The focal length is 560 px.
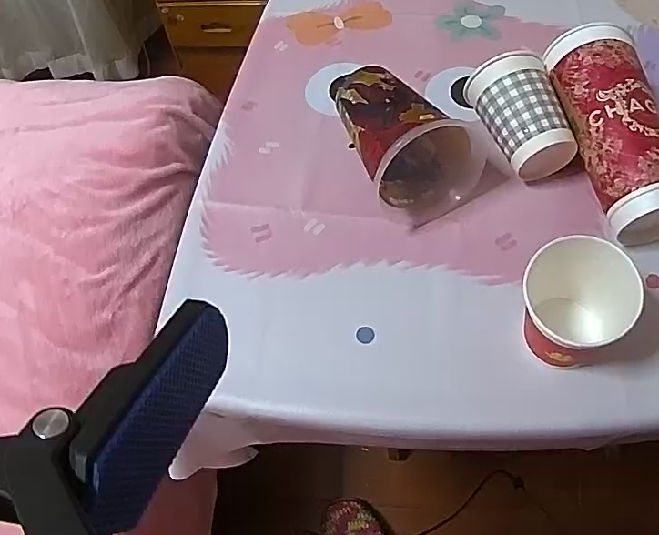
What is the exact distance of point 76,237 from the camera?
633 millimetres

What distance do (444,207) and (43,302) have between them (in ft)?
1.551

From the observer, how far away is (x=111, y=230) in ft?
2.091

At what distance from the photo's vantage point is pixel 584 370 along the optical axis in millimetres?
356

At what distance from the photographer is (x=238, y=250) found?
0.441 metres

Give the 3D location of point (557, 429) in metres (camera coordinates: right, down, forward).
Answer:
(0.145, 0.116, 0.346)

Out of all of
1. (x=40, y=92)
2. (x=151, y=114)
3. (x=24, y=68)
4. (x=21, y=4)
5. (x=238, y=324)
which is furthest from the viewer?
(x=24, y=68)

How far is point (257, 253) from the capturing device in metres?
0.437

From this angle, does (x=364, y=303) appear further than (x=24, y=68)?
No

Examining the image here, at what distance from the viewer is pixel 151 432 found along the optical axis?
0.094 meters

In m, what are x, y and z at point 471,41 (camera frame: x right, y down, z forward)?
(0.140, -0.227, 0.517)

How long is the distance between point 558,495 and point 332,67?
84.7cm

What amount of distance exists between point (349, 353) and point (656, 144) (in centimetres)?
26.9

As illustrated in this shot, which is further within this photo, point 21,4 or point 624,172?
point 21,4

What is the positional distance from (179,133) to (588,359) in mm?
555

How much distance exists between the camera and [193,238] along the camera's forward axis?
45.2 cm

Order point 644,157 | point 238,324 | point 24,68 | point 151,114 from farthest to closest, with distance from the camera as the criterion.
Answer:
point 24,68, point 151,114, point 238,324, point 644,157

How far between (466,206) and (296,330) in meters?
0.165

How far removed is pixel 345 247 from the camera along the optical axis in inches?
16.88

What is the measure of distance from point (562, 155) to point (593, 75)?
0.069 metres

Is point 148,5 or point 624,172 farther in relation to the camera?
point 148,5

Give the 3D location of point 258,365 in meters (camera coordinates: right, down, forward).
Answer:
(-0.053, 0.071, 0.396)

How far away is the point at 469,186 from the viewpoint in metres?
0.423
